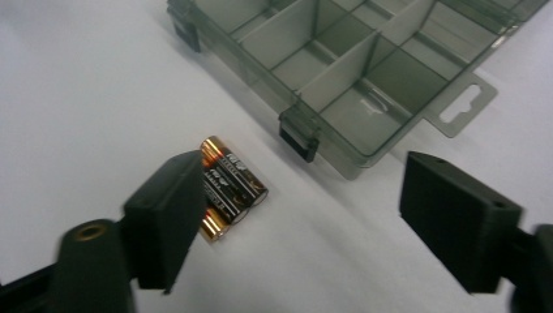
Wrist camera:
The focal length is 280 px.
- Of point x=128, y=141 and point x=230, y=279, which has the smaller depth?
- point x=230, y=279
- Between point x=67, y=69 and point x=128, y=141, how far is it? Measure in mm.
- 87 mm
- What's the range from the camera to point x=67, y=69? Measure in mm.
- 215 mm
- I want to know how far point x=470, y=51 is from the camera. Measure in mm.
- 198 mm
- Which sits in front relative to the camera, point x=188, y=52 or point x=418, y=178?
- point x=418, y=178
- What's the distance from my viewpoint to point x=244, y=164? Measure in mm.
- 168 mm
